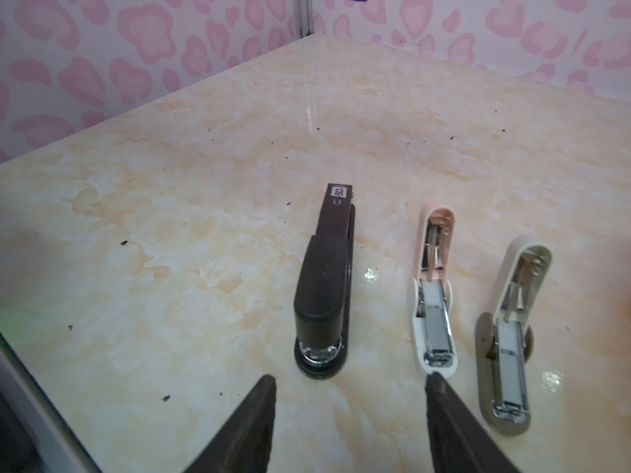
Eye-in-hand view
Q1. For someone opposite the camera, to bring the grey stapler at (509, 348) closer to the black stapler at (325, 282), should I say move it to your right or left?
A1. right

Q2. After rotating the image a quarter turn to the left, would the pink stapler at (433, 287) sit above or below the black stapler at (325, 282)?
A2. above

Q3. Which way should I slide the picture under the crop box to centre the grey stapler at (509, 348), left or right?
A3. left

